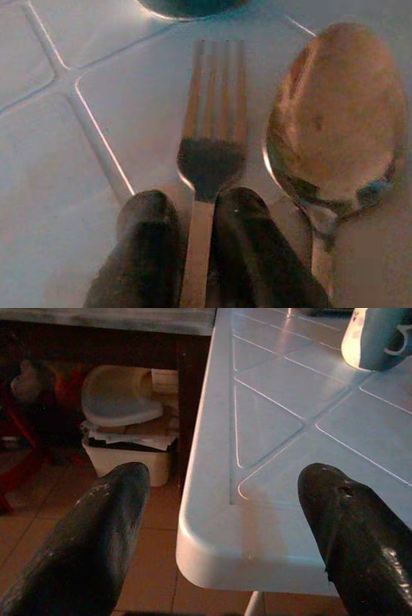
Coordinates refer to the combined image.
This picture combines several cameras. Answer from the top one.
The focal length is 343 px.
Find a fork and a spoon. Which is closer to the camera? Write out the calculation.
Fork: pixel (209, 123), depth ~ 12.1 cm
Spoon: pixel (340, 127), depth ~ 9.9 cm
Compare the depths: 9.9 < 12.1
Answer: spoon
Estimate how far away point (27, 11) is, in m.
0.19
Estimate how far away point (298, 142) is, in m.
0.10
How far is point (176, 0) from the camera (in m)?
0.14
